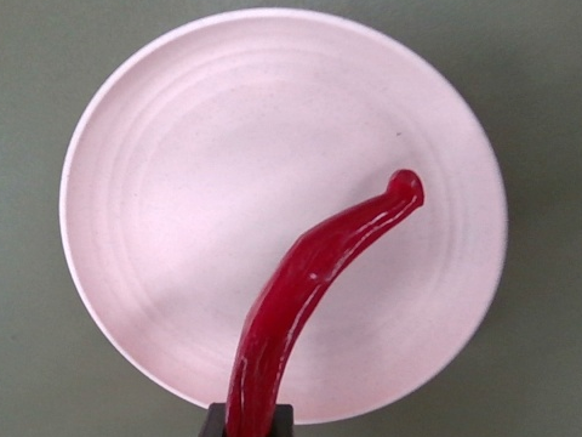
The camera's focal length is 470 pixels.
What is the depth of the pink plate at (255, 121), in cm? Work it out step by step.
Actual size ≈ 19.1 cm
Edges: (63, 175), (503, 250)
Apparent size = √((503 - 63)² + (250 - 175)²) = 446 px
Distance = focal length × actual size / apparent size = 470 × 19.1 / 446 = 20.1 cm
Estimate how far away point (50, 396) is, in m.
0.296
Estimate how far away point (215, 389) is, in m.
0.252
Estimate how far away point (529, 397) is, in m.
0.262
